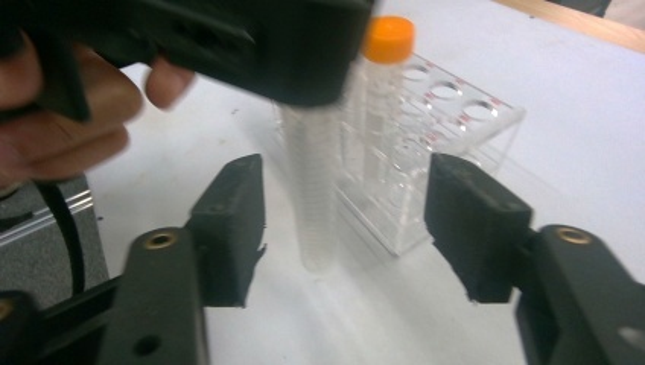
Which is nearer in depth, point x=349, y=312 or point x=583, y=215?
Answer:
Point x=349, y=312
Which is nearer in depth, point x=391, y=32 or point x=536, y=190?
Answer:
Point x=391, y=32
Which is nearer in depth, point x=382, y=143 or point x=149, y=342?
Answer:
Point x=149, y=342
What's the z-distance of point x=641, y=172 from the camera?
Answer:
23.0 cm
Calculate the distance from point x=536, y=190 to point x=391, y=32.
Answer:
16.6 cm
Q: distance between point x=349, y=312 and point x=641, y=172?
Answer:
22.8 cm
